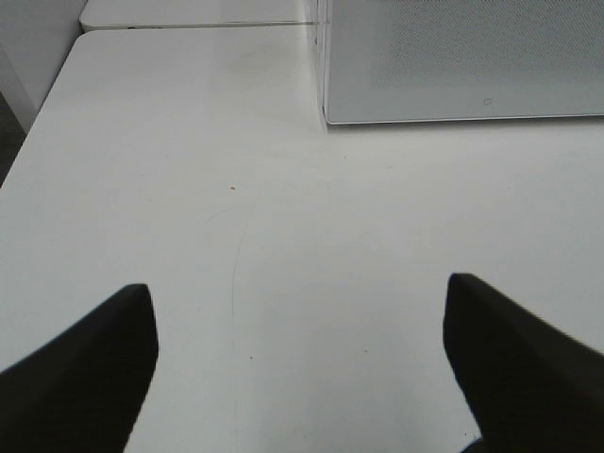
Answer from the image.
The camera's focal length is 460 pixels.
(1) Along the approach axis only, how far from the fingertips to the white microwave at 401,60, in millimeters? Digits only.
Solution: 386
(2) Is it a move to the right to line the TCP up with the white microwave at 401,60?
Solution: yes
